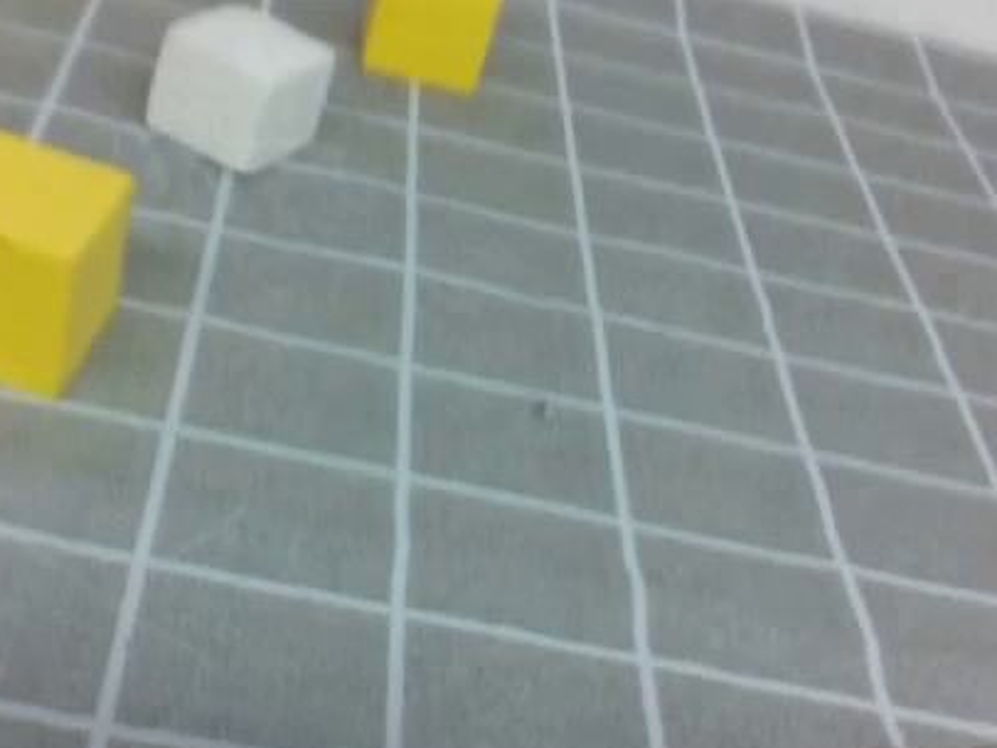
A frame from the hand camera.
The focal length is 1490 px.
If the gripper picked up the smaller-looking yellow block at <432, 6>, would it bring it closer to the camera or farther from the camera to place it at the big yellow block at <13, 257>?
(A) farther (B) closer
(B)
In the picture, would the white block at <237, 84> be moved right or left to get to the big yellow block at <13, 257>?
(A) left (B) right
(A)
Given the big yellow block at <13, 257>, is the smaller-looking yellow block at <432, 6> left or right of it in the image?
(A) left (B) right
(B)
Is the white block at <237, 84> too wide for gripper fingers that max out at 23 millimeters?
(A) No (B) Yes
(B)
